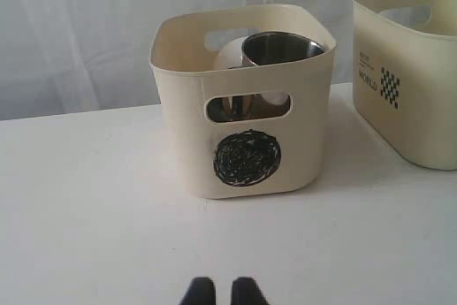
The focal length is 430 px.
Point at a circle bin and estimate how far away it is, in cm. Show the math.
Position in the image: (192, 133)
Edges: (164, 111), (329, 92)
Apparent size = sqrt((329 - 164)^2 + (111 - 92)^2) = 166 px
Physical size ≈ 15.2 cm
Depth = focal length * physical size / apparent size = 430 * 15.2 / 166 = 39.4 cm
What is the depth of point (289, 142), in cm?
41.8
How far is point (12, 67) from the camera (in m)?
0.734
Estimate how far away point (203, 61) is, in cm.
60.7
